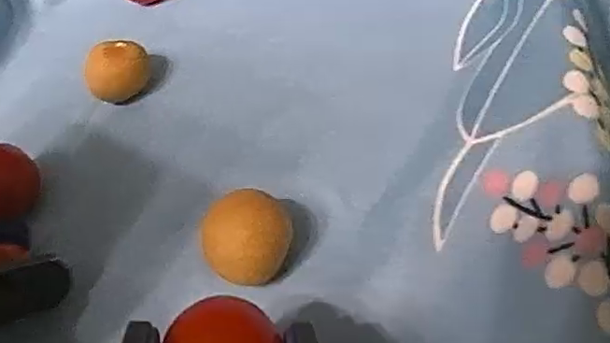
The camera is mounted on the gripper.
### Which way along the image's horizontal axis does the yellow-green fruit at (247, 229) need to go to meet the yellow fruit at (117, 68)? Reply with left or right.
Left

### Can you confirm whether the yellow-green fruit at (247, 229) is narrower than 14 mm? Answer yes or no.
No

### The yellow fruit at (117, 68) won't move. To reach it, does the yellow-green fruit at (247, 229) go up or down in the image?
Up

